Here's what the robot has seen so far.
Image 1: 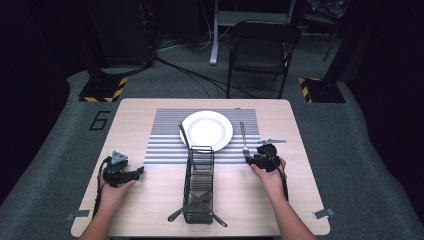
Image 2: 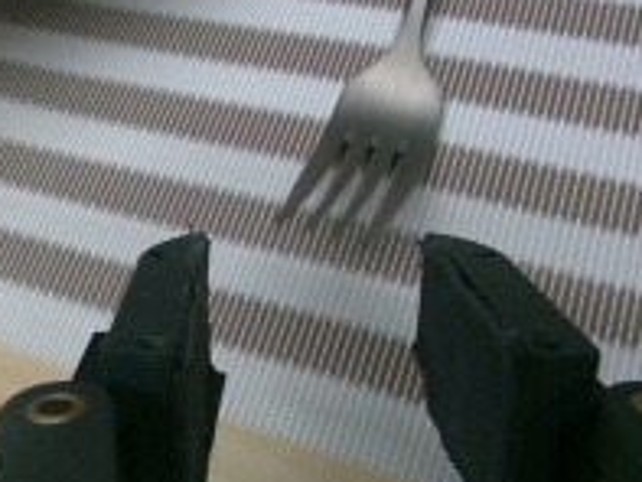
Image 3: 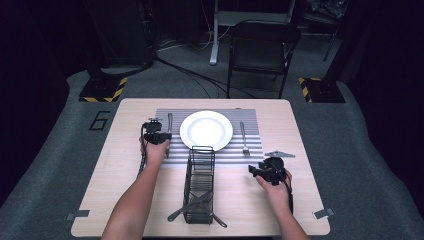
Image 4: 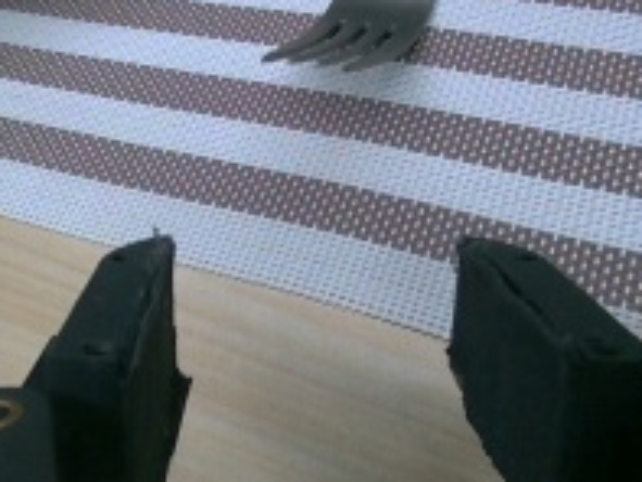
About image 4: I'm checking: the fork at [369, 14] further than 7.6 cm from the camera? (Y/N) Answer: Y.
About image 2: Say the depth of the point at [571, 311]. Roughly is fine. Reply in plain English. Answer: I'd estimate 14 cm.
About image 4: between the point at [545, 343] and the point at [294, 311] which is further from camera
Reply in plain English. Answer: The point at [294, 311] is deeper.
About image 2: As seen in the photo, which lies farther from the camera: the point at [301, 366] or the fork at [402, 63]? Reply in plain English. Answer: That would be the fork at [402, 63].
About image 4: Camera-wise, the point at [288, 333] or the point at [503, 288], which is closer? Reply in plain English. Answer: The point at [503, 288] is in front.
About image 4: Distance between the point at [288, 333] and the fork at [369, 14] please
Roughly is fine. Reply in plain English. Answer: About 8 cm, straight-line.
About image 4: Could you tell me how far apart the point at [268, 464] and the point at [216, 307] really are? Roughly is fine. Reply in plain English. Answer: Looks like 3 cm.
